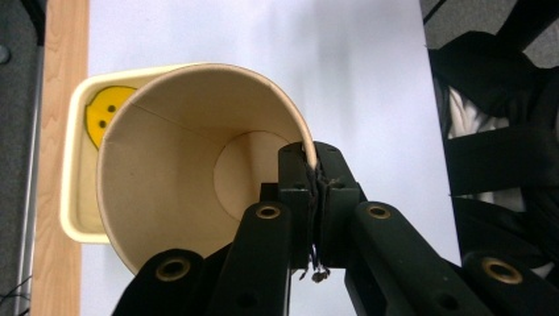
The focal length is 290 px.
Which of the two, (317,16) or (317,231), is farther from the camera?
(317,16)

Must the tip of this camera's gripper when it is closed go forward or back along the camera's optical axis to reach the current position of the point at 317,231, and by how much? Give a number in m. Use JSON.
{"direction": "back", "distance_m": 0.028}

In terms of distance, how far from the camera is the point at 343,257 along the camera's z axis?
0.084 m

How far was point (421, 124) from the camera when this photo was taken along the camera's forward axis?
37.2cm

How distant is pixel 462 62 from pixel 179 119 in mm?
438

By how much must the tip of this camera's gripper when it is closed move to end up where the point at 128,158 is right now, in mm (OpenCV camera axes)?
(-79, -7, 17)

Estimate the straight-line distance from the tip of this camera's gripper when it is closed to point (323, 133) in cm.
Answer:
28.0

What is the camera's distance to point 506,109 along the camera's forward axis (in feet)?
1.174

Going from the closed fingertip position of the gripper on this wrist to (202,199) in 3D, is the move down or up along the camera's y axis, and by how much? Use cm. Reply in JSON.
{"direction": "down", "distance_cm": 1.9}

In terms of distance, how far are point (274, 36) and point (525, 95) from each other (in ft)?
1.098

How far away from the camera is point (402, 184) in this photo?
36.4 cm

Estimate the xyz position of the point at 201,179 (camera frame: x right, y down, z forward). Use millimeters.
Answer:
(-52, 14, 189)

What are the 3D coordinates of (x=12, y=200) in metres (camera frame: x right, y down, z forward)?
(-1.089, 0.173, 1.159)

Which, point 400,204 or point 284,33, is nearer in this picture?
point 400,204

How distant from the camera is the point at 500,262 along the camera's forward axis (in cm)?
5.9

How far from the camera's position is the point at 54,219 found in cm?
43.5

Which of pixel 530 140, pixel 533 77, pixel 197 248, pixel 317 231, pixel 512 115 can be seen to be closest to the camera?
pixel 317 231

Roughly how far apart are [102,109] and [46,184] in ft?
0.838

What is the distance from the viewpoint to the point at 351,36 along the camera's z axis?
15.75 inches

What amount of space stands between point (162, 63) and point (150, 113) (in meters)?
0.338

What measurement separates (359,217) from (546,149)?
0.352 m

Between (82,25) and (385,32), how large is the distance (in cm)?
49.0

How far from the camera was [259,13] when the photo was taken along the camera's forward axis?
1.383 ft

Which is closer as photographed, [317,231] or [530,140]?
[317,231]

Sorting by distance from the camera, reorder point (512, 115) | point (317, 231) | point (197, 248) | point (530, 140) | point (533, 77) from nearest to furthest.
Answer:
point (317, 231) → point (197, 248) → point (530, 140) → point (512, 115) → point (533, 77)

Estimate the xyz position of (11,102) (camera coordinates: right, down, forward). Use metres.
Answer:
(-1.160, -0.244, 1.228)

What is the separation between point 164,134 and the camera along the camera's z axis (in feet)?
0.508
